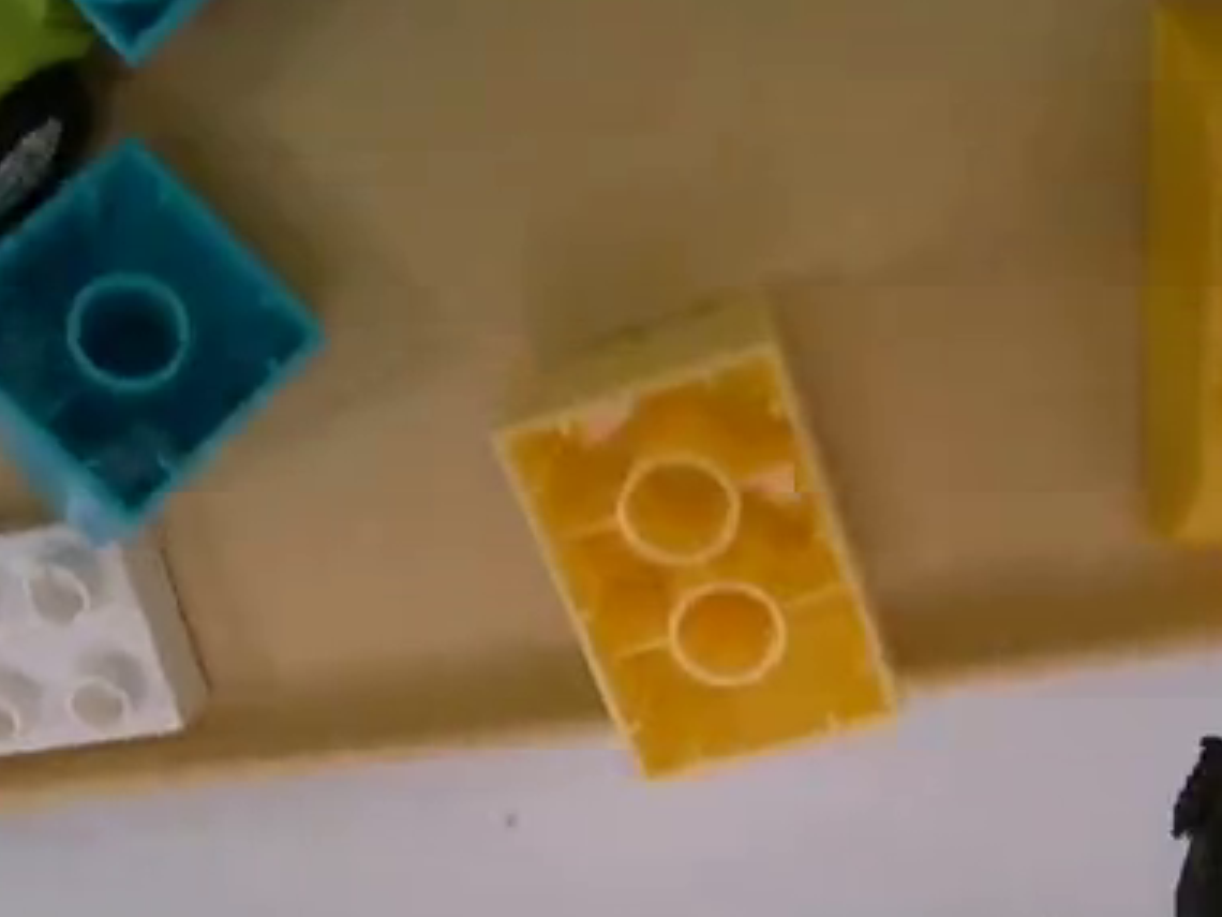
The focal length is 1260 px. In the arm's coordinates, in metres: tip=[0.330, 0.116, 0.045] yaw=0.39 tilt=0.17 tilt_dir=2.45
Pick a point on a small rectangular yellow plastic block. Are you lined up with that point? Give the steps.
Small rectangular yellow plastic block: pixel (699, 558)
Going straight down, the gripper lands at: (606, 574)
Error right in the image ≈ 0.010 m
Error up in the image ≈ 0.003 m
Image right, in the arm's axes = (cos(yaw), sin(yaw)) = (cos(0.39), sin(0.39)) = (0.925, 0.380)
Image up, in the arm's axes = (-sin(yaw), cos(yaw)) = (-0.380, 0.925)
Move = error right * image right + error up * image up = 0.010 * (0.925, 0.380) + 0.003 * (-0.380, 0.925) = (0.008, 0.007) m
Target = tip + move = (0.330, 0.116) + (0.008, 0.007) = (0.338, 0.123) m
Distance to move = sqrt(0.008^2 + 0.007^2) = 0.011 m
Lined up (within 0.02 m)? 0.011 < 0.02, so yes
